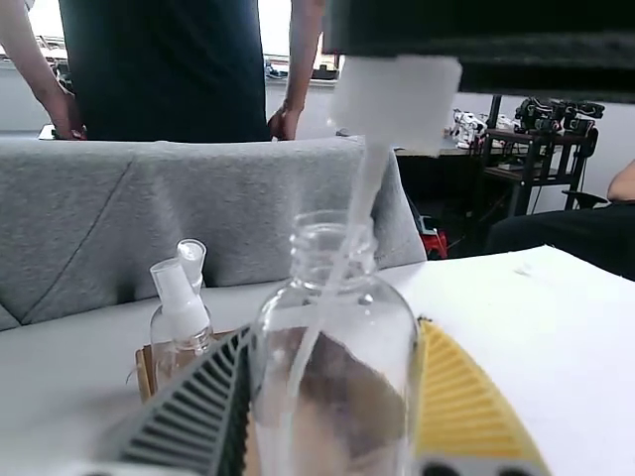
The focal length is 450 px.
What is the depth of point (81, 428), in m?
0.33
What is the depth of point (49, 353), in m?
0.42
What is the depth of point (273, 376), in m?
0.10
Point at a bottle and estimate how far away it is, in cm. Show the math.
Position in the image: (353, 416)
Opposite edges: (251, 343), (417, 343)
Size in pixels = 417 - 251 = 166 px
Actual size ~ 4.1 cm
Depth = focal length * actual size / size in pixels = 450 * 4.1 / 166 = 11.1 cm
